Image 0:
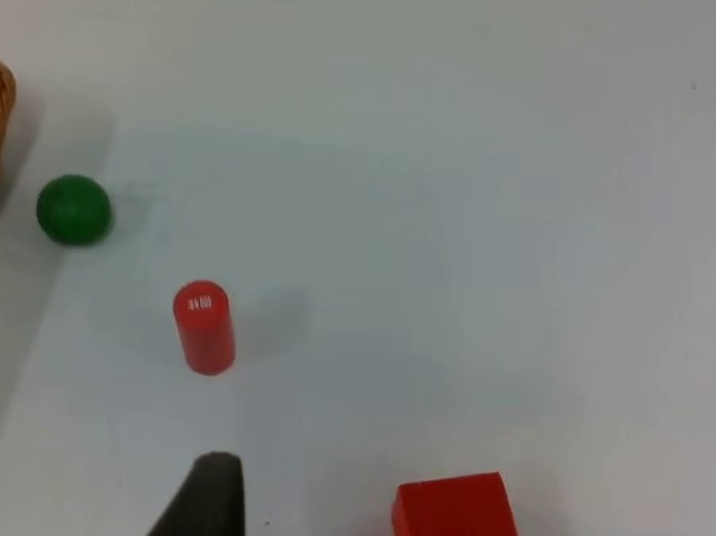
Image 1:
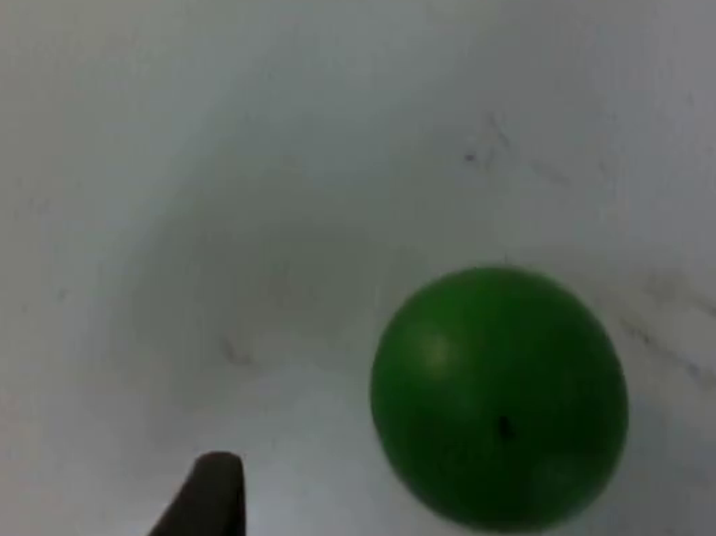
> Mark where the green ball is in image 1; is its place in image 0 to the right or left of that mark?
left
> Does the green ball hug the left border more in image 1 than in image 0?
no
